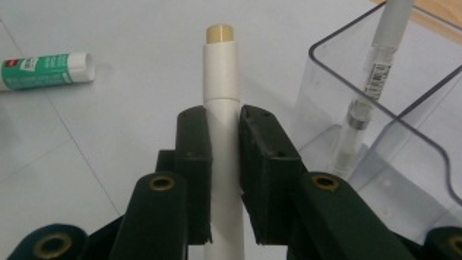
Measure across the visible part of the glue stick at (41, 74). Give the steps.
Physical size ≈ 2.4 cm
Edge pixels: (39, 58), (43, 87)
Apparent size = sqrt((43 - 39)^2 + (87 - 58)^2) = 29 px
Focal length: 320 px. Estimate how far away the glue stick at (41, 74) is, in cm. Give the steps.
Depth = focal length * physical size / apparent size = 320 * 2.4 / 29 = 26.5 cm
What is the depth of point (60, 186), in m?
0.218
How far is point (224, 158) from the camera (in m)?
0.093
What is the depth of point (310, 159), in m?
0.177
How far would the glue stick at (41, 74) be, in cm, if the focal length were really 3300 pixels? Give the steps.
Depth = focal length * physical size / apparent size = 3300 * 2.4 / 29 = 273.1 cm
